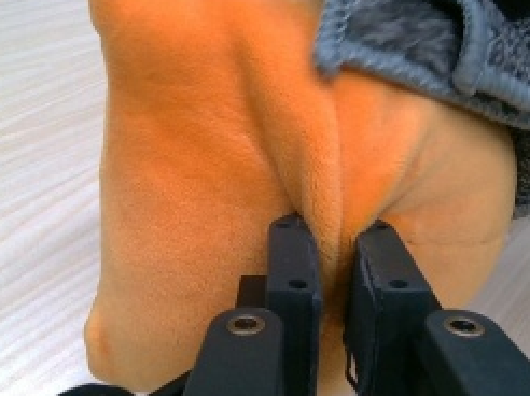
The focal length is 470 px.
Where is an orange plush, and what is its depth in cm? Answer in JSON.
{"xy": [248, 140], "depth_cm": 10.1}
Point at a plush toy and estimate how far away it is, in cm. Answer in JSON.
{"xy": [354, 104], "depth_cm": 11.7}
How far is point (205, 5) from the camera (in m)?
0.096
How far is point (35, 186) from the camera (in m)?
0.223
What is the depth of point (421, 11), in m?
0.114
